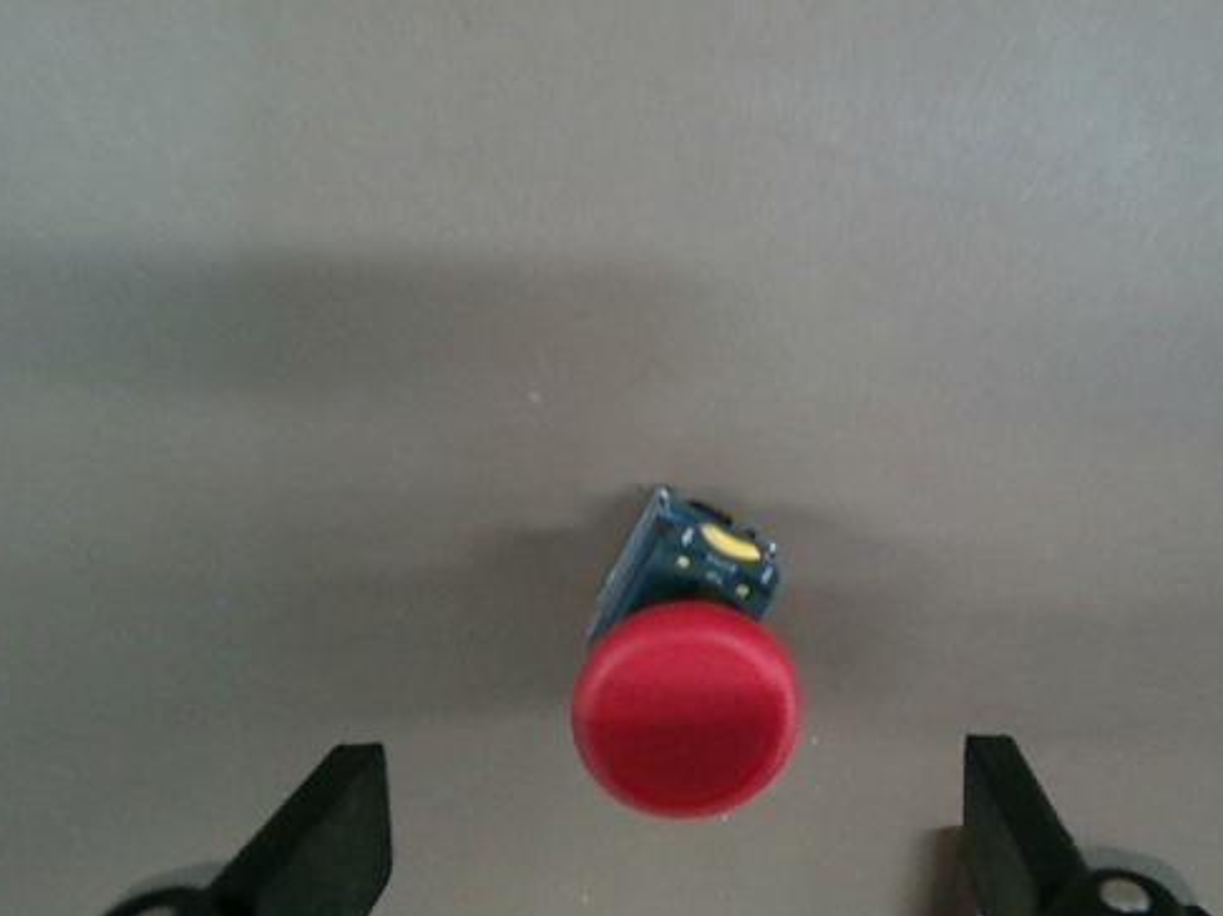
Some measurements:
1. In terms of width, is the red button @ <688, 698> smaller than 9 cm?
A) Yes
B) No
A) Yes
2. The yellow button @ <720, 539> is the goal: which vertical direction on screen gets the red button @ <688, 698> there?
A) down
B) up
B) up
